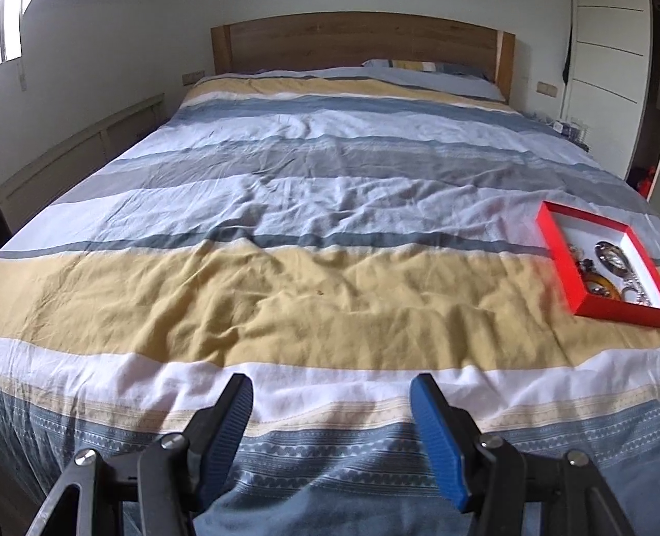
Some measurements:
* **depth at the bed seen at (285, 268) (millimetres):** 357
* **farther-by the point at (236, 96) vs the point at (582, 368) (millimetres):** 1042
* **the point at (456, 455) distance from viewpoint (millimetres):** 65
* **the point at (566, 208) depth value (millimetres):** 407
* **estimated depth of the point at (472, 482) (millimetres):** 58
